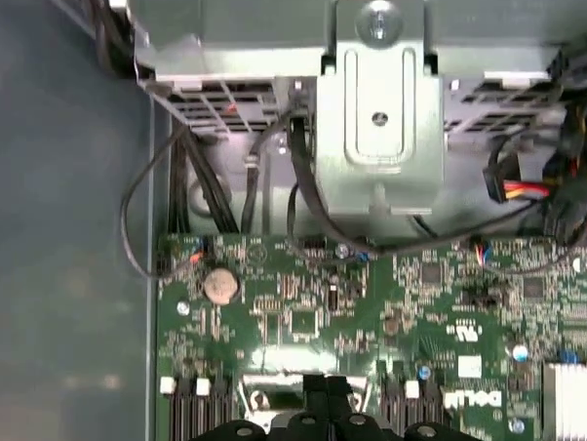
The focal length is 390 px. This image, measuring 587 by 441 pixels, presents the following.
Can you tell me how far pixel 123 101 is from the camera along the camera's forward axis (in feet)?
0.637

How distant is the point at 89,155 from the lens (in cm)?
16.5

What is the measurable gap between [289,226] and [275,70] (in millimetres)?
95

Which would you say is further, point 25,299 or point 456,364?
point 456,364

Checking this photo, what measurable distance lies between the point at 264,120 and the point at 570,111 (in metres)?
0.139

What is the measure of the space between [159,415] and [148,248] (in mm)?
100

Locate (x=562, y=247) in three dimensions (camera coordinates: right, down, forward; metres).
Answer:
(0.153, 0.015, 0.219)

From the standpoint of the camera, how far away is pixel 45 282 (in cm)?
13.7

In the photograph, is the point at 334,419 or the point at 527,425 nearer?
the point at 334,419

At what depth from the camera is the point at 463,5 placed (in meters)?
0.148

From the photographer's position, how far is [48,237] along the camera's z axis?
0.139 metres

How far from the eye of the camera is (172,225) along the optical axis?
0.798ft

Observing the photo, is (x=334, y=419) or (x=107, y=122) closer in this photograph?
(x=334, y=419)

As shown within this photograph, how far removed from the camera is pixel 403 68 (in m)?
0.146

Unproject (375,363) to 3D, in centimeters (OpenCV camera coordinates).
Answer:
(4.8, 8.3, 22.4)

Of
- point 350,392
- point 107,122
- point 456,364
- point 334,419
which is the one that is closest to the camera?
point 334,419

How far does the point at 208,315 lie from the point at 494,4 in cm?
20.6

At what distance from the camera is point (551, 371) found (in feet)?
0.698

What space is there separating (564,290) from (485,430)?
0.093 m

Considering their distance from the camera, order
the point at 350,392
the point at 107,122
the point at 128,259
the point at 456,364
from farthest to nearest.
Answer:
1. the point at 456,364
2. the point at 128,259
3. the point at 107,122
4. the point at 350,392

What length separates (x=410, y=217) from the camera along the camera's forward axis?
9.42 inches

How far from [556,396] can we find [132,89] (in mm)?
283

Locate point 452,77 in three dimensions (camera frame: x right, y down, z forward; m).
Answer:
(0.062, -0.056, 0.151)
